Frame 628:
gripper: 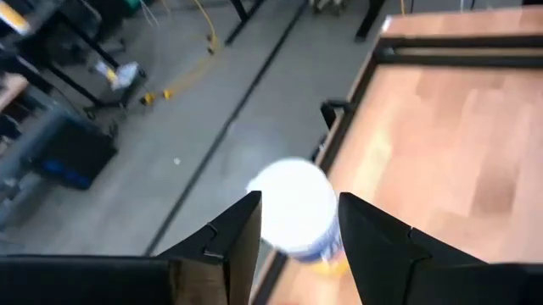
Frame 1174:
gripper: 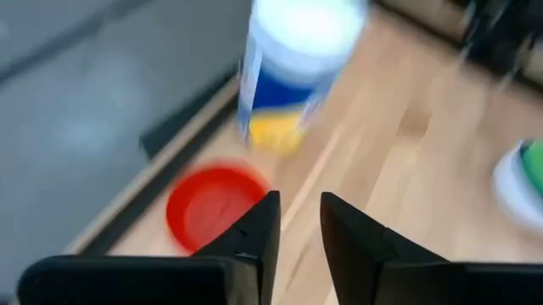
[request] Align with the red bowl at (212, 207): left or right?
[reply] left
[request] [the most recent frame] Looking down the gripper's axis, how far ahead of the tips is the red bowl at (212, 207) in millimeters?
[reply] 212mm
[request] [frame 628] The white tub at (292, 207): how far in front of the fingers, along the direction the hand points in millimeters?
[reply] 175mm
